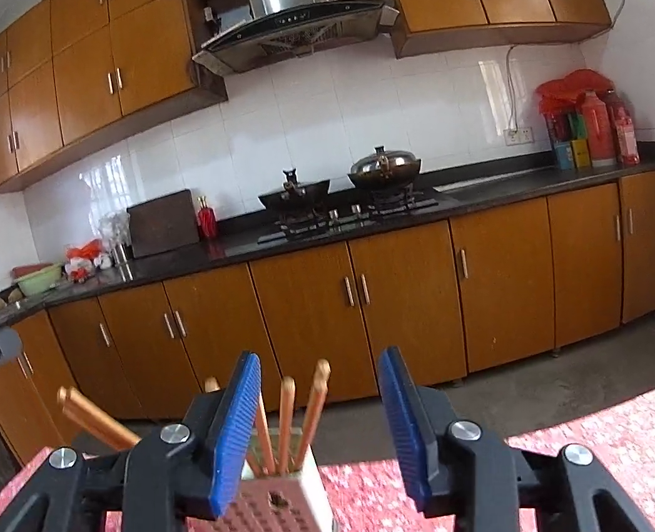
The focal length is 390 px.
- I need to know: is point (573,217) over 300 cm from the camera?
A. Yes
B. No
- B.
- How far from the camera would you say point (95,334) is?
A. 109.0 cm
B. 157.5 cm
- B.
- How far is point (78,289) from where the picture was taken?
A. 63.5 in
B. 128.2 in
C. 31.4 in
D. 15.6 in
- A.
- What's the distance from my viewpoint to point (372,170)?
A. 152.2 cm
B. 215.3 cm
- A.
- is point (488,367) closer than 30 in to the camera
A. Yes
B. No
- B.
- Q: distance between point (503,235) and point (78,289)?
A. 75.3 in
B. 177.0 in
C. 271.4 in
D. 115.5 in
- A.
